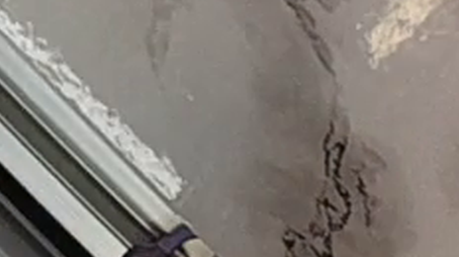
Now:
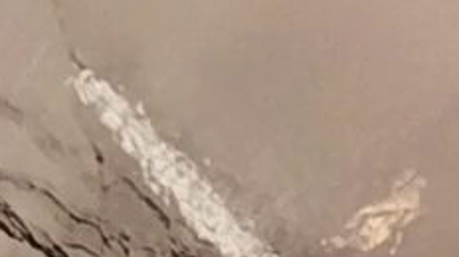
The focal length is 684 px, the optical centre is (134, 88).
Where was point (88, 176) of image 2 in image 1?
out of view
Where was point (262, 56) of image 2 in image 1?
out of view
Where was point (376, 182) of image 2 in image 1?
out of view
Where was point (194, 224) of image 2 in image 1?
out of view
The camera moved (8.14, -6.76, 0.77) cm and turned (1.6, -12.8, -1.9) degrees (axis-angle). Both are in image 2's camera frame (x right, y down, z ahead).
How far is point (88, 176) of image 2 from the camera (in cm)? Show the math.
Match in image 1: out of view, so can't triangulate
Depth ≈ 10.7 cm
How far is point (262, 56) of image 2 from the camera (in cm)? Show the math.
Match in image 1: out of view, so can't triangulate
Depth ≈ 9.3 cm
